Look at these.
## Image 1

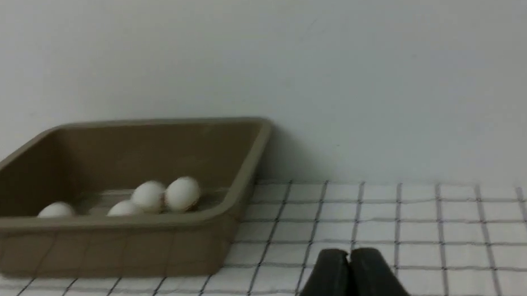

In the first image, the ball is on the left.
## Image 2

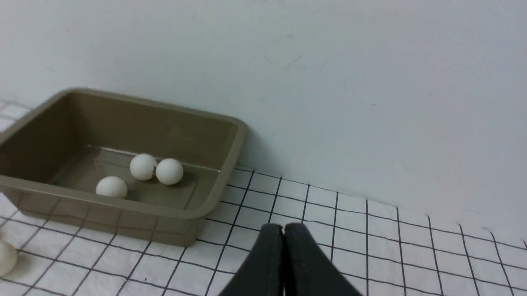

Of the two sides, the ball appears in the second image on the left.
